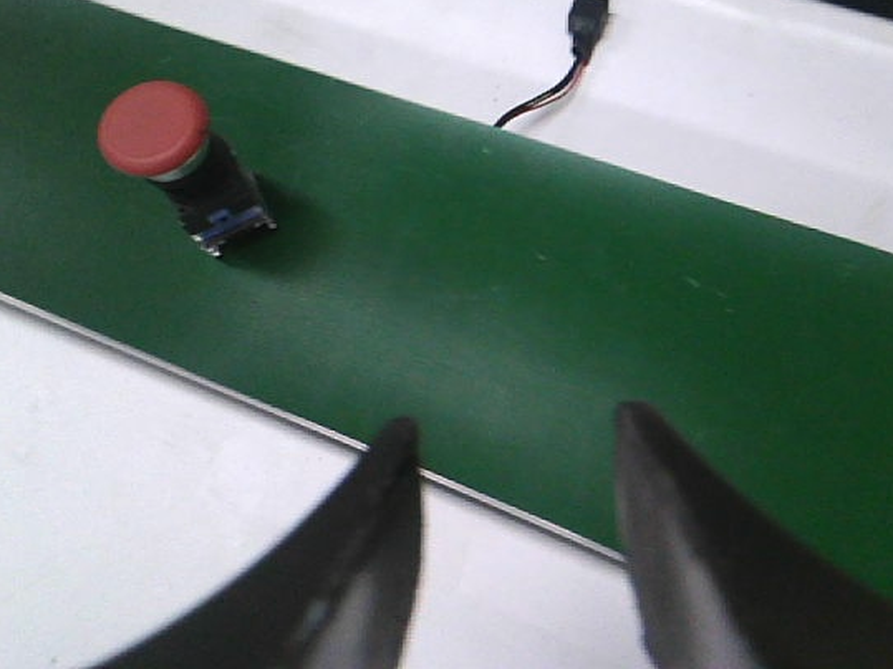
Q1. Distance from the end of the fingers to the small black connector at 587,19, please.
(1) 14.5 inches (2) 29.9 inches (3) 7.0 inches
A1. 1

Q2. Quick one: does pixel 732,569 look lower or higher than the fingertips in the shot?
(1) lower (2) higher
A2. 1

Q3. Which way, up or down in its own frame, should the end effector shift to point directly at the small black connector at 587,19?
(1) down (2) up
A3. 2

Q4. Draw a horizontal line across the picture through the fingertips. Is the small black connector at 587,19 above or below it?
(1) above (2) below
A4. 1

